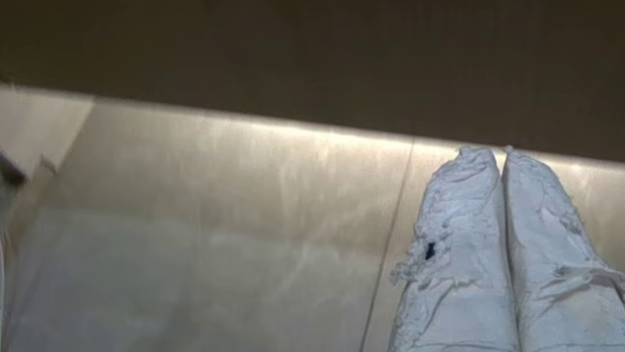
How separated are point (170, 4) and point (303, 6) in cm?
15.1

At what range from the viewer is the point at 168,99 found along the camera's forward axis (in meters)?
0.882

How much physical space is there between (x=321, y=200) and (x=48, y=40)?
1.348 feet

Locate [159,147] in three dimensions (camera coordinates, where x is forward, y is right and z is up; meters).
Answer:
(1.143, -0.242, 0.046)

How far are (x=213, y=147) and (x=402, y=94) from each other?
1.538 feet

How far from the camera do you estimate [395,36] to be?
65.2cm

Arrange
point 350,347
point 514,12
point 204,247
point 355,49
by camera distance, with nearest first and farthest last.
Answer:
point 514,12, point 355,49, point 350,347, point 204,247

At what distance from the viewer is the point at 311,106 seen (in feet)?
2.633

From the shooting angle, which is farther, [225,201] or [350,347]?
[225,201]

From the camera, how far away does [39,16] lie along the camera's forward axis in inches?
32.32

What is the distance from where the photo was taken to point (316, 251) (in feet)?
3.181

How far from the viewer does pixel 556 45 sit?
0.596 metres

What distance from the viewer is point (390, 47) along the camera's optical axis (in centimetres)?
66.5

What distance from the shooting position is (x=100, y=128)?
1193mm

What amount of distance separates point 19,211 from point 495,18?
2.707ft

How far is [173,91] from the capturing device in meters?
0.861

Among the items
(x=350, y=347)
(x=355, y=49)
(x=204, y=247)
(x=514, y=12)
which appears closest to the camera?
(x=514, y=12)

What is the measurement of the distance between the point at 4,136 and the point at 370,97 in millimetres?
591

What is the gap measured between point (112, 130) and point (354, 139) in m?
0.416

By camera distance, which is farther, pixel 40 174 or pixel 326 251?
pixel 40 174

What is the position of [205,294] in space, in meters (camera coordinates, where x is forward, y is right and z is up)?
(0.976, -0.148, -0.172)

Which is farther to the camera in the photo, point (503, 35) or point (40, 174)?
point (40, 174)

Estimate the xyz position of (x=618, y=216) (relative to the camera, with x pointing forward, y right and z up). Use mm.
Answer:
(883, 447, -59)
